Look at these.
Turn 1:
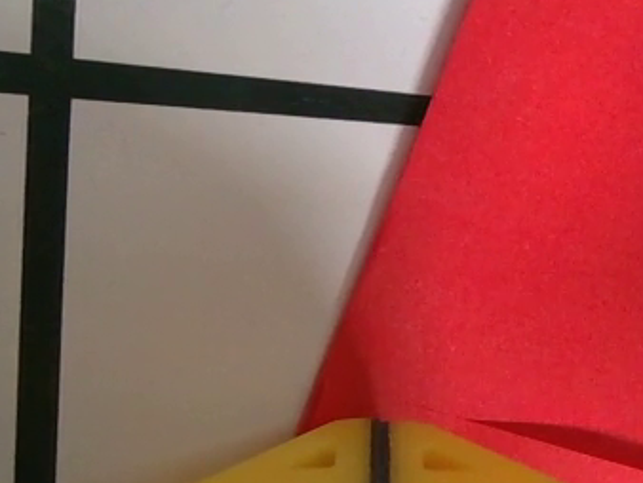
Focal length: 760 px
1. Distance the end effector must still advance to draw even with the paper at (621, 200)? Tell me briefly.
Around 0.034 meters forward.
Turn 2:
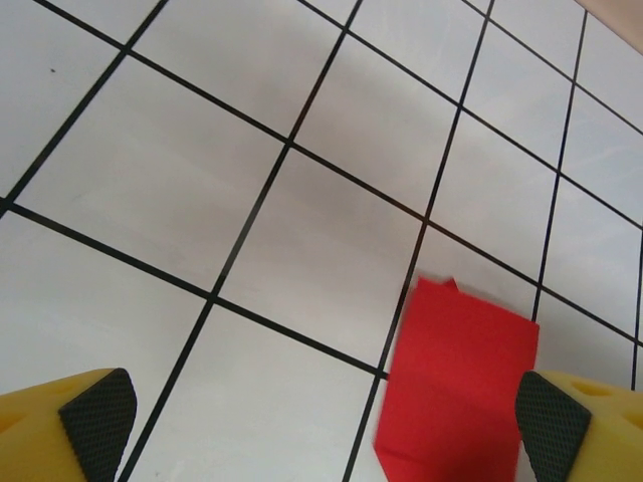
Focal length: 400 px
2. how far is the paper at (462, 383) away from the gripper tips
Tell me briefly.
Something like 0.173 meters.
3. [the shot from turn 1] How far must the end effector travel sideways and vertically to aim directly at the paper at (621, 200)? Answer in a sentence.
The move is 0.037 meters to the right and 0.019 meters up.
